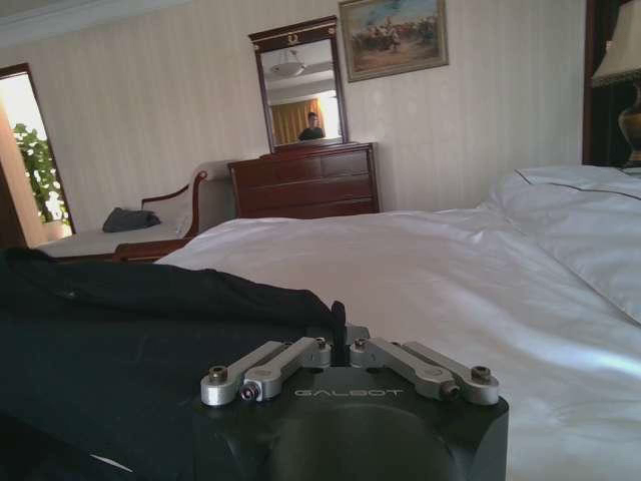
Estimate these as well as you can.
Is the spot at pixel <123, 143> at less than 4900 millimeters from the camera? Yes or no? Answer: yes
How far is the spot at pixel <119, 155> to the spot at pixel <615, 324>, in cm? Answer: 419.1
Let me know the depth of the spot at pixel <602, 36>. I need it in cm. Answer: 266.7
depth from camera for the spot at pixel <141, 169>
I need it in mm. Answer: 3836
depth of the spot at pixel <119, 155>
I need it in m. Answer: 3.847
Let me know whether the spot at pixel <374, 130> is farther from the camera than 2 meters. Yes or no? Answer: yes
